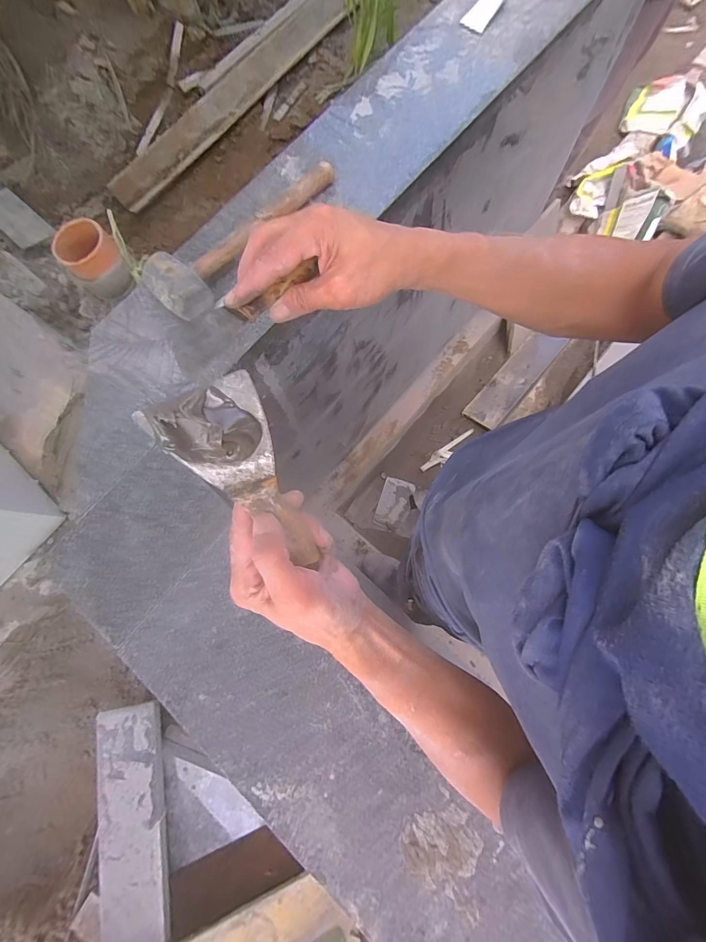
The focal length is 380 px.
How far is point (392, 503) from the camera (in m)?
1.649
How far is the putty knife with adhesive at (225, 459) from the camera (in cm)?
26.0
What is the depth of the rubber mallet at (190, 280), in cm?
55.5
